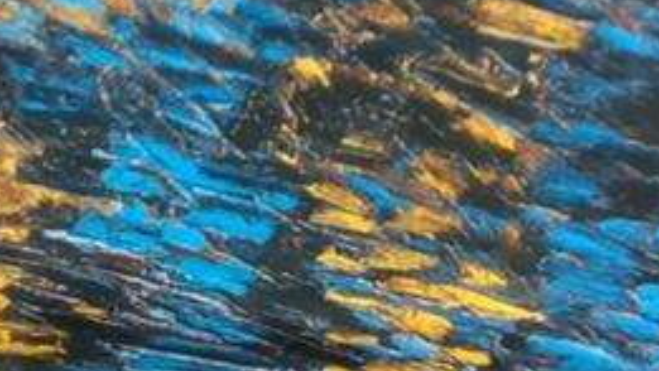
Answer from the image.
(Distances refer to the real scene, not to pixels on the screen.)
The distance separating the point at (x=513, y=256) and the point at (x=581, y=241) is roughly 2.1 centimeters.
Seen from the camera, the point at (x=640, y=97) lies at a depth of 35.3 centimeters.
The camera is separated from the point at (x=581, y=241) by 35.4 centimeters.
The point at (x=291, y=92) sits 33.9 centimeters from the camera.
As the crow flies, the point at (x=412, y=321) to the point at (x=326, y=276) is 3.0 centimeters.
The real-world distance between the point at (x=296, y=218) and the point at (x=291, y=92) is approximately 3.8 centimeters.
